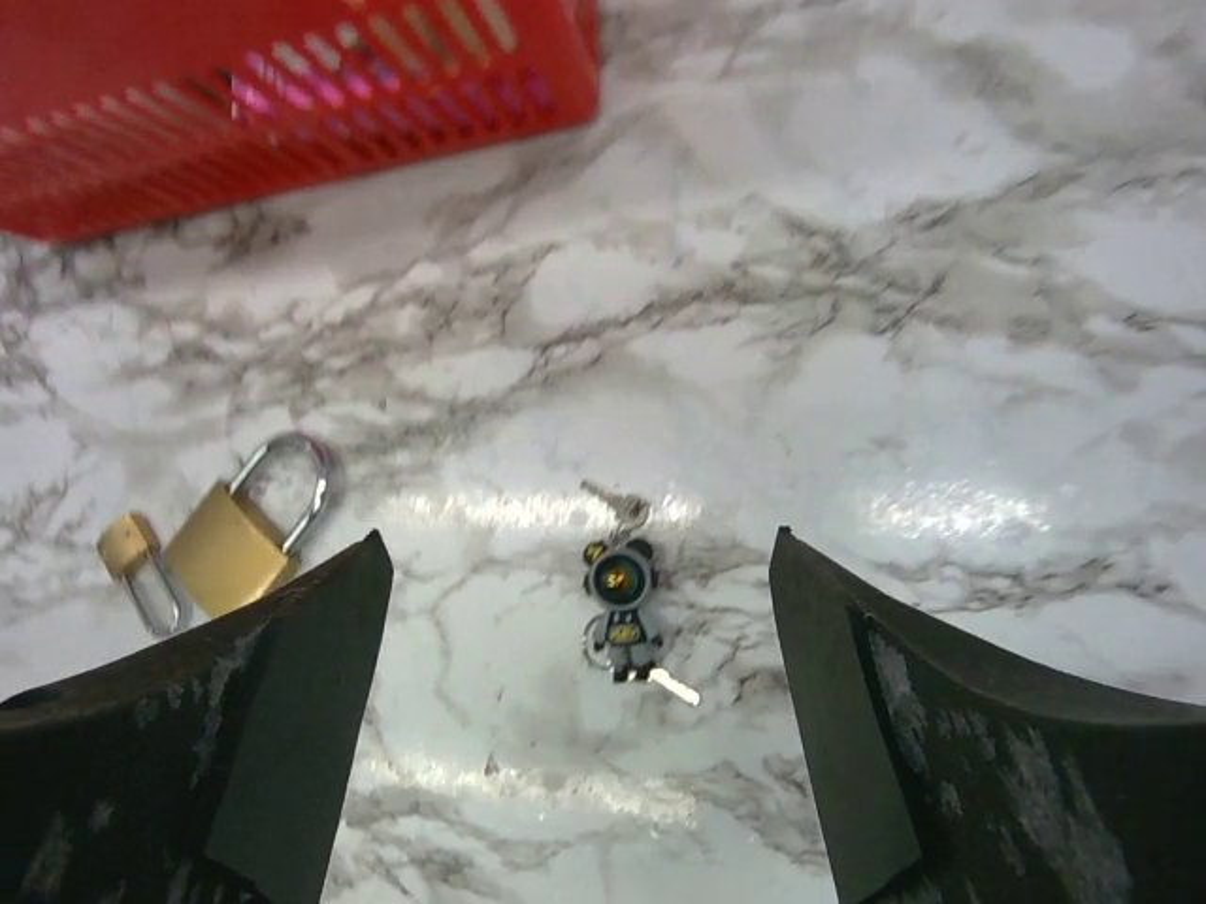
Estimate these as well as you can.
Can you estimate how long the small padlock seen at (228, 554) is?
3.9 in.
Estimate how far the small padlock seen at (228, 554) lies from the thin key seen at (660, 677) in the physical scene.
8.9 in.
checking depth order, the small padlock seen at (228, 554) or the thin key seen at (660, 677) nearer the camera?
The thin key.
